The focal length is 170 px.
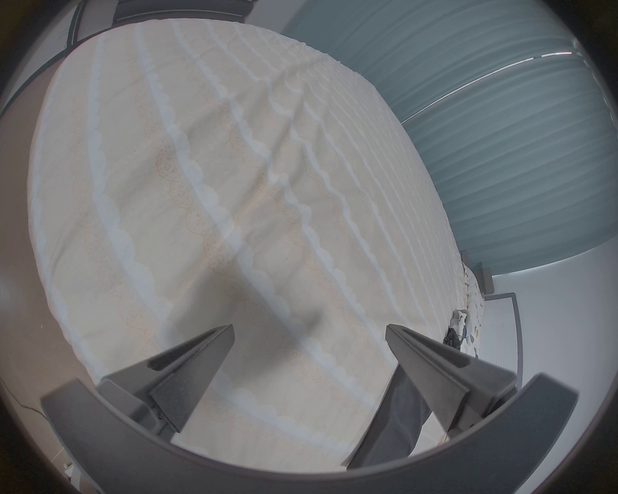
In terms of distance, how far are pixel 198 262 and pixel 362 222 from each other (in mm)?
218

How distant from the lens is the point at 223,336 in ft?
0.259

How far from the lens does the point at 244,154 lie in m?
0.149

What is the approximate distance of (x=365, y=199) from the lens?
266 mm

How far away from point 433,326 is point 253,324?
50.2cm

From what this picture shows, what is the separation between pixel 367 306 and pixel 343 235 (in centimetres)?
10.2

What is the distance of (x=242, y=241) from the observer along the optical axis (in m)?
0.133

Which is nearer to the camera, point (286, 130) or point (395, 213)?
point (286, 130)

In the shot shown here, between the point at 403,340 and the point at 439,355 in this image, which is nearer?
the point at 439,355

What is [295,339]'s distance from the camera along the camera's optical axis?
142mm

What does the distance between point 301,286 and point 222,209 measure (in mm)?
99

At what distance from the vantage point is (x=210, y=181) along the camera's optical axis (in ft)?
0.412

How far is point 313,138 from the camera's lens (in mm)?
222

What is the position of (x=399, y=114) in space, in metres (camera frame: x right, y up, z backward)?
(0.738, 1.085, -1.026)

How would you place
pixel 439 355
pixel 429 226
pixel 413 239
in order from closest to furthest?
pixel 439 355 → pixel 413 239 → pixel 429 226

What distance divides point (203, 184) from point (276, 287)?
10.9 centimetres

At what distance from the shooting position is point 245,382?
0.106 meters

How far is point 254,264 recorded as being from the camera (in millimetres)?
135

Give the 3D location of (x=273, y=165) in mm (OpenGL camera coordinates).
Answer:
(-38, 88, -167)

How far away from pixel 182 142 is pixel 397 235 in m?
0.363

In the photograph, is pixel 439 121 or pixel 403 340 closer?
pixel 403 340

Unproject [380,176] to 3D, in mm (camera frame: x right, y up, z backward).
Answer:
(158, 156, -335)

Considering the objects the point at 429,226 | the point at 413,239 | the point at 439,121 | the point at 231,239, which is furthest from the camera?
the point at 439,121
